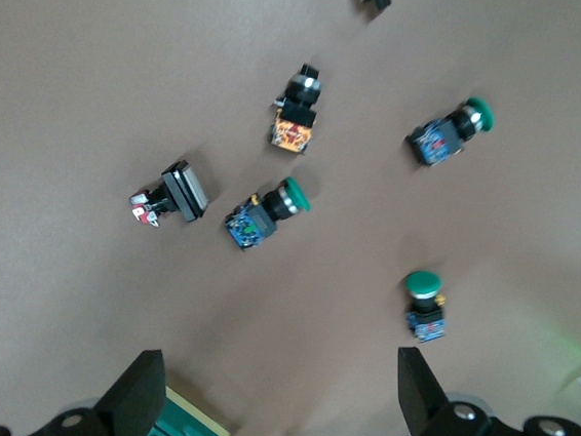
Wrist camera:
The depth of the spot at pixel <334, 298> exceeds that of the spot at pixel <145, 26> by 11.1 centimetres.
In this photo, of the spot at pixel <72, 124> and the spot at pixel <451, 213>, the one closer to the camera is the spot at pixel <72, 124>.
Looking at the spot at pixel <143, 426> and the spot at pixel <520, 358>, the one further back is the spot at pixel <520, 358>.
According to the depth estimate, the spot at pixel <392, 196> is 41.6 centimetres from the camera.
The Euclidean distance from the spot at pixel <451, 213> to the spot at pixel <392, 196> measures 7.6 centimetres.
